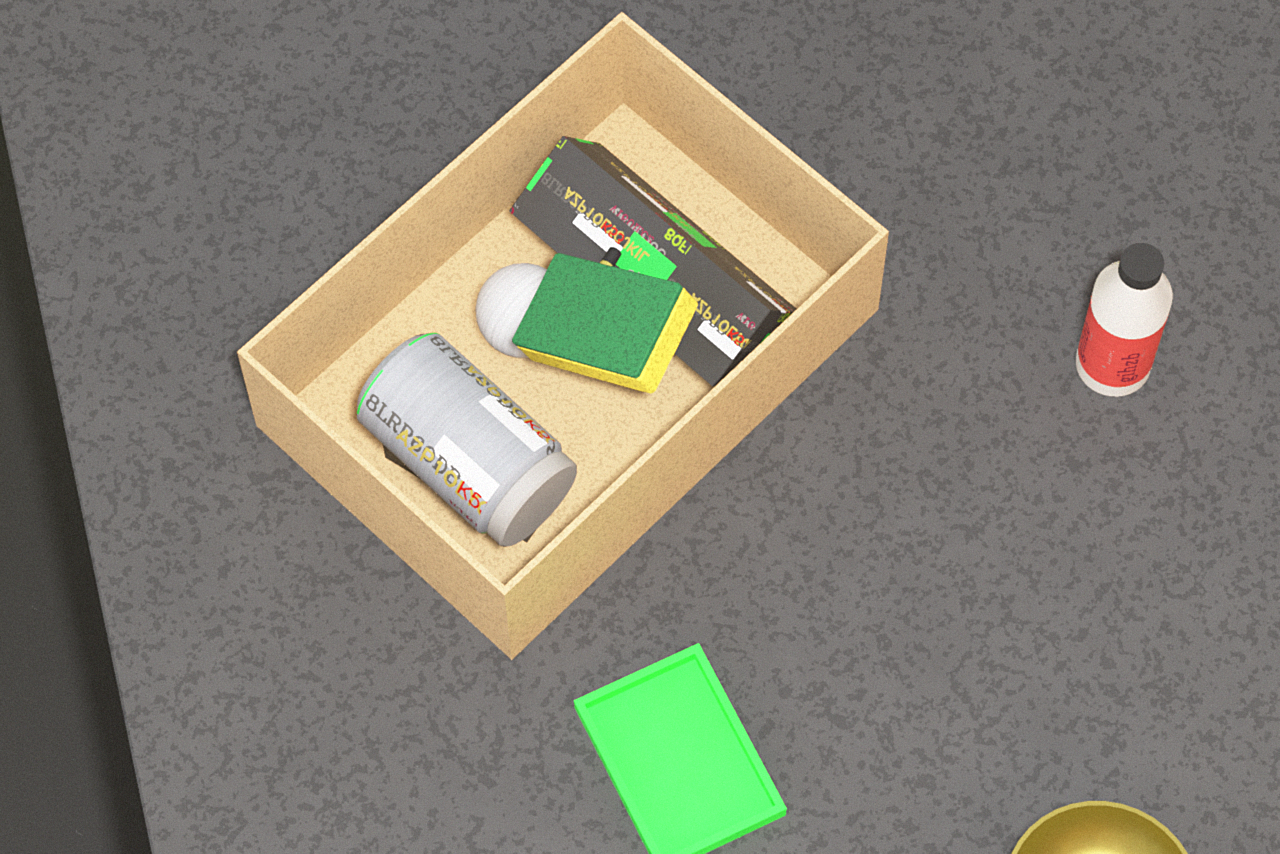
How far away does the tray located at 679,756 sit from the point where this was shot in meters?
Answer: About 2.25 metres
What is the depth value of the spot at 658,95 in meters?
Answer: About 2.41 metres
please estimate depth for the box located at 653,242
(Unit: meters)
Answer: About 2.32 metres
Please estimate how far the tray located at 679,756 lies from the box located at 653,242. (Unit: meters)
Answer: About 0.37 metres
